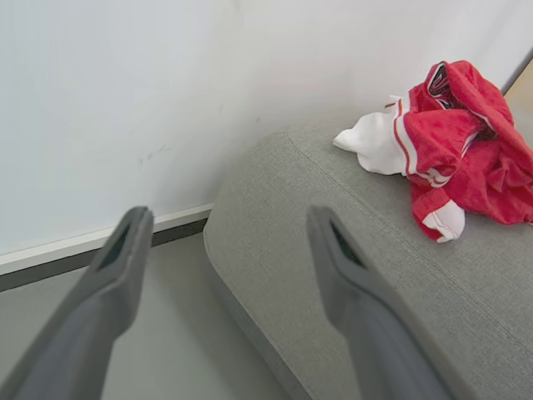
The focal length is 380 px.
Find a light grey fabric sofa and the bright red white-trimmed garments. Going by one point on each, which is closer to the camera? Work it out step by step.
Light grey fabric sofa: pixel (500, 326), depth ≈ 32.0 cm
Bright red white-trimmed garments: pixel (469, 154), depth ≈ 37.8 cm
Comparison: 32.0 < 37.8
Closer: light grey fabric sofa
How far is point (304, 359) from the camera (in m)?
0.44
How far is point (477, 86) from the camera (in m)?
0.40
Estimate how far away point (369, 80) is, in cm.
78.3
